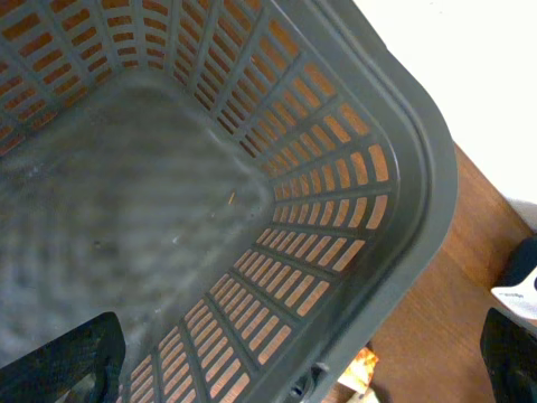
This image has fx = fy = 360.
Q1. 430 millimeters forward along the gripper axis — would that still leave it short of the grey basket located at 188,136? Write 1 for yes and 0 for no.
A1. 0

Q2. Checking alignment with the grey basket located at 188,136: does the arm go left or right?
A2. left

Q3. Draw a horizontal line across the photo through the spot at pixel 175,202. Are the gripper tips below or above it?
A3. below

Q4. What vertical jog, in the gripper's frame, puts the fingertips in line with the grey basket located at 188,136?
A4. down: 42 millimeters

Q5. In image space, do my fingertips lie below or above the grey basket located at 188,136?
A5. below

